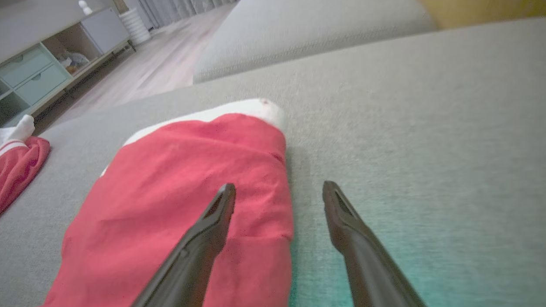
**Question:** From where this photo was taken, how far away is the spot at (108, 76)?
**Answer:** I'd say 225.6 centimeters.

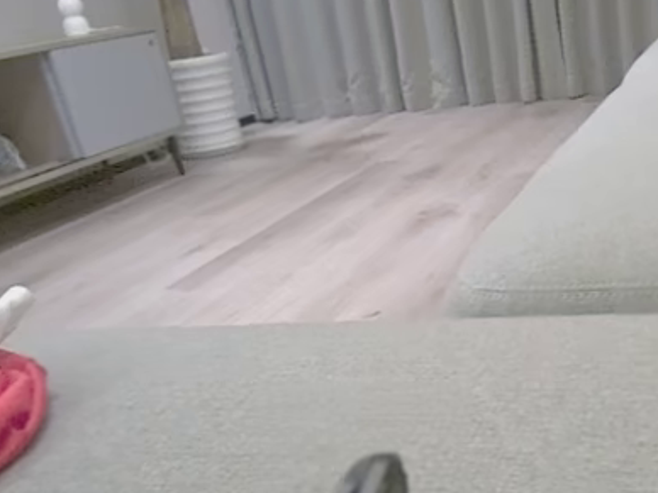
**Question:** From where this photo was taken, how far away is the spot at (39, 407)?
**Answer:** I'd say 45.3 centimeters.

